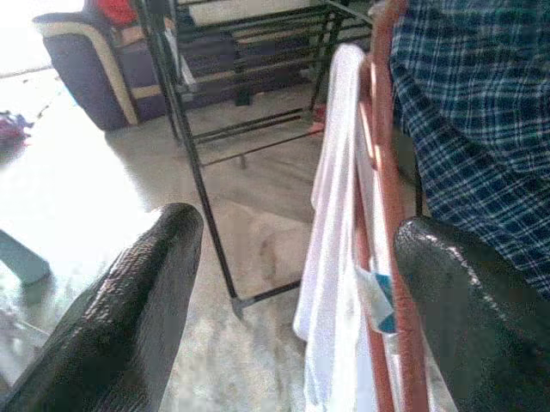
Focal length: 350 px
Next: pixel x=130, y=242 or pixel x=189, y=384, which is closer to the camera?
Answer: Going with pixel x=130, y=242.
What's the z-distance of pixel x=243, y=247 from the camera?
Answer: Close to 1.012 meters.
What depth does the camera see pixel x=460, y=262 at?
Answer: 0.073 meters from the camera.
